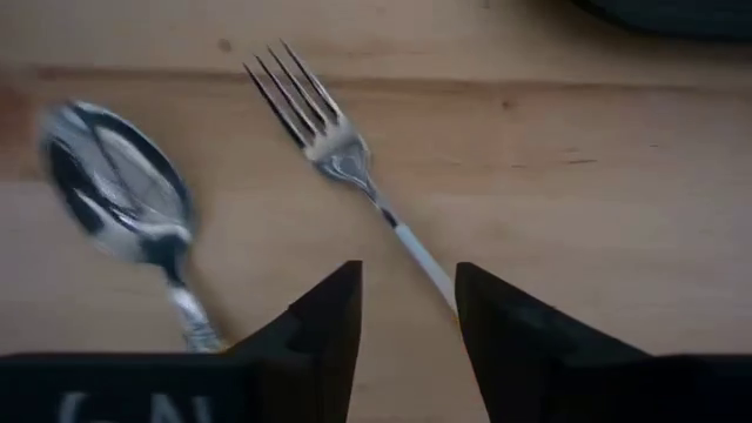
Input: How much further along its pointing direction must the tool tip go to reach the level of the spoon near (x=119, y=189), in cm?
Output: Approx. 4.1cm.
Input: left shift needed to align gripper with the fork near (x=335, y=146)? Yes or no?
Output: Yes.
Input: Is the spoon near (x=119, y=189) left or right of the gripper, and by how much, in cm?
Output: Left: 10.9cm.
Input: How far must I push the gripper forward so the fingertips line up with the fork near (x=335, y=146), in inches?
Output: Approx. 1.9in.
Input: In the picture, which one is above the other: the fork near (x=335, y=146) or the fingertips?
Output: The fork near (x=335, y=146).
